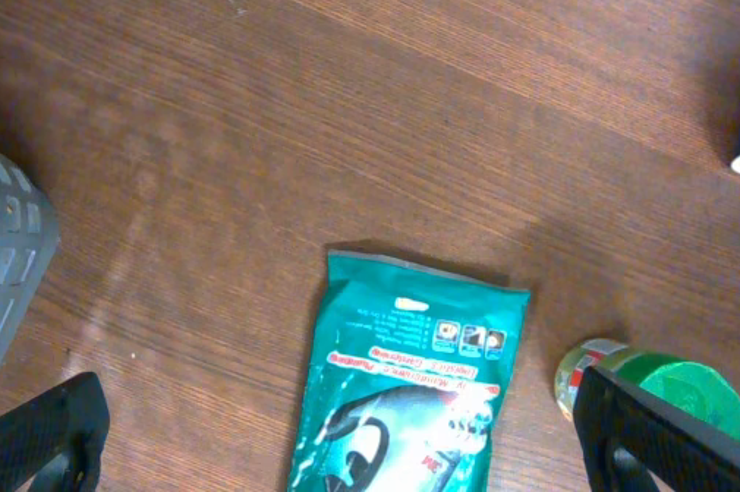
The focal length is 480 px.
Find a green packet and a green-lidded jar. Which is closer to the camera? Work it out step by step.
Green packet: pixel (419, 325), depth ≈ 31.2 cm
Green-lidded jar: pixel (686, 382), depth ≈ 25.7 cm
Compare the depths: 25.7 < 31.2
Closer to the camera: green-lidded jar
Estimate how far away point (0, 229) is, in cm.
24.2
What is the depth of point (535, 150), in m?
0.352
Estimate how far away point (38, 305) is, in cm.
32.5
